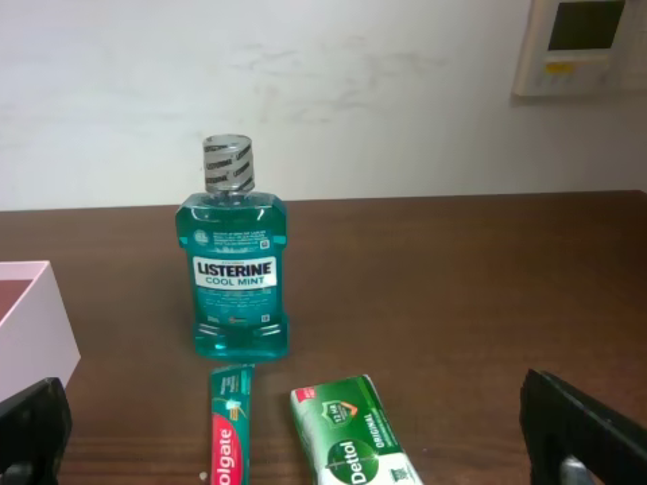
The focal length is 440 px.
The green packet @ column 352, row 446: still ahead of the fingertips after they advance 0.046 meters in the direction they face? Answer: Yes
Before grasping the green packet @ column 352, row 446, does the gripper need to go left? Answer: No
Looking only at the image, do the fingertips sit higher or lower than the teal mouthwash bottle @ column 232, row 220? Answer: Lower
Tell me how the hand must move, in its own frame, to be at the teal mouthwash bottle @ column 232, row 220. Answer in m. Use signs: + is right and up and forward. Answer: -0.032, -0.040, 0.205
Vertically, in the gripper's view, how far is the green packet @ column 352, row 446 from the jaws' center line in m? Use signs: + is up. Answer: -0.142
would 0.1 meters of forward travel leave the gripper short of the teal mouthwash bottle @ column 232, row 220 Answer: Yes
